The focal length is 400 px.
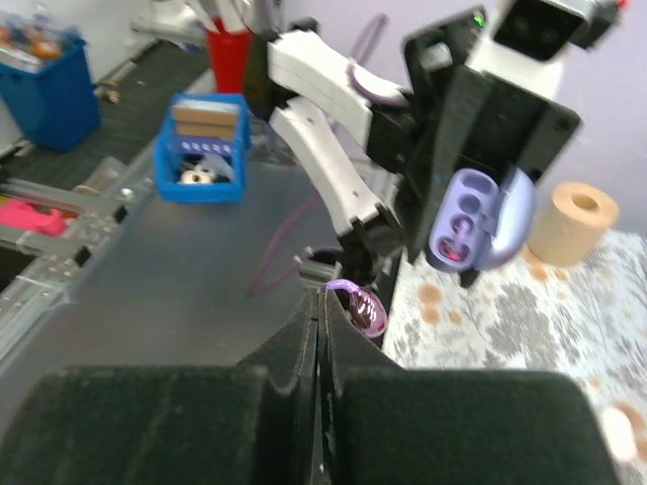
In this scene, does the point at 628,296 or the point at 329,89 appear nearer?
the point at 329,89

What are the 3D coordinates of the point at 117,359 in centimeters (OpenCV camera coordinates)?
(-29.4, 16.0, 56.3)

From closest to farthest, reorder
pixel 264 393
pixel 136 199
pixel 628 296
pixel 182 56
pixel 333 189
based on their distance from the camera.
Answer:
pixel 264 393 → pixel 333 189 → pixel 628 296 → pixel 136 199 → pixel 182 56

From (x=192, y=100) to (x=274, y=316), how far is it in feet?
1.571

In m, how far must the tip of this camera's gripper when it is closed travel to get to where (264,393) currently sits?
0.112

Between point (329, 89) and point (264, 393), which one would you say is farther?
point (329, 89)

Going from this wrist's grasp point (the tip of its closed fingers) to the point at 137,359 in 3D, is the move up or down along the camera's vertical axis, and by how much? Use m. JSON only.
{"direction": "down", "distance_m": 0.141}

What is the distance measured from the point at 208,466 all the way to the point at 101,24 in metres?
3.011

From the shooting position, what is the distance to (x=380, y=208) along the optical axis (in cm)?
55.4

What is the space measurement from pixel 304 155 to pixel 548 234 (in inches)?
17.17

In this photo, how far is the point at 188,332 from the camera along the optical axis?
592 millimetres

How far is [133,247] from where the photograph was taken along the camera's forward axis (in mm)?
699

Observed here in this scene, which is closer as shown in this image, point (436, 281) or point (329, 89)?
point (329, 89)

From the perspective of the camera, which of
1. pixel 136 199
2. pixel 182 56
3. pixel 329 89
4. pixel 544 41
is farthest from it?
pixel 182 56

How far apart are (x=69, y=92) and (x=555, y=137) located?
229.6cm

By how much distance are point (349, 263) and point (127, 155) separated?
1.887 m

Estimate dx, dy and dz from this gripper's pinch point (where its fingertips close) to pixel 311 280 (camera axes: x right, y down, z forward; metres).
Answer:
(-0.018, 0.036, 0.511)

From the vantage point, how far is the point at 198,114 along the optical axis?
76.7 centimetres

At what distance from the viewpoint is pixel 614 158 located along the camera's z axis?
0.708m

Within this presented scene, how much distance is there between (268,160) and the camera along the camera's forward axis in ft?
2.843

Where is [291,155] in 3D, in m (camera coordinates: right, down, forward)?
(-0.070, -0.198, 0.859)

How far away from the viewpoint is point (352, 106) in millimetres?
418

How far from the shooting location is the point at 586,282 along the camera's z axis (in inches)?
26.43

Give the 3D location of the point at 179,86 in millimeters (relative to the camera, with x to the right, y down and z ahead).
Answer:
(-927, -1031, 2534)

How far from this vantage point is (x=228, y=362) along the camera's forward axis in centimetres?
56.4

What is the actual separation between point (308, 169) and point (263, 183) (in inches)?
10.83

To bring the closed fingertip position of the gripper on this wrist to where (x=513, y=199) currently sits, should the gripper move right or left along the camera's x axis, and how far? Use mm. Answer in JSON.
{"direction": "right", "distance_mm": 99}
